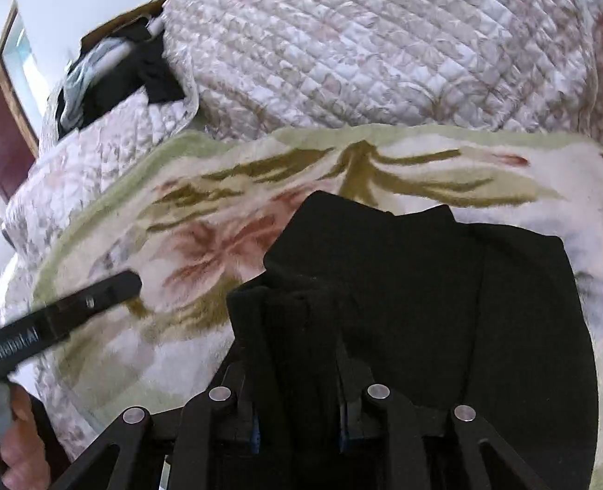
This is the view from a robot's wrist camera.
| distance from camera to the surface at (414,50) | 13.7 in |
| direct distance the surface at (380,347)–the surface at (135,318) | 8.9 in |
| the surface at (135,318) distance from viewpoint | 9.2 in |
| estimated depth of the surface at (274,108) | 19.0 in |
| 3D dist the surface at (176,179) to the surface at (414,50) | 17.3 in |
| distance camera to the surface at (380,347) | 5.0 in |
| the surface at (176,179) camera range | 17.1 in |
